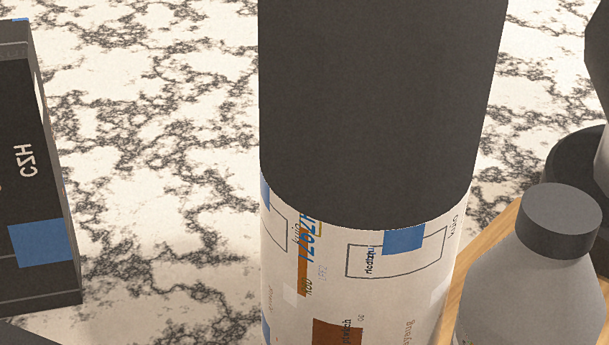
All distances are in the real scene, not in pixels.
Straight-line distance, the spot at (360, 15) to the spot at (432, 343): 0.178 meters.
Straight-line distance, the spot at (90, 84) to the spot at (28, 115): 0.283 meters.
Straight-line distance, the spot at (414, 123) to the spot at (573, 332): 0.112 meters.
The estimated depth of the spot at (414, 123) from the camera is 0.257 meters.
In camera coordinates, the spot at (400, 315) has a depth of 0.319 meters.
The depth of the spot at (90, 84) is 0.646 meters.
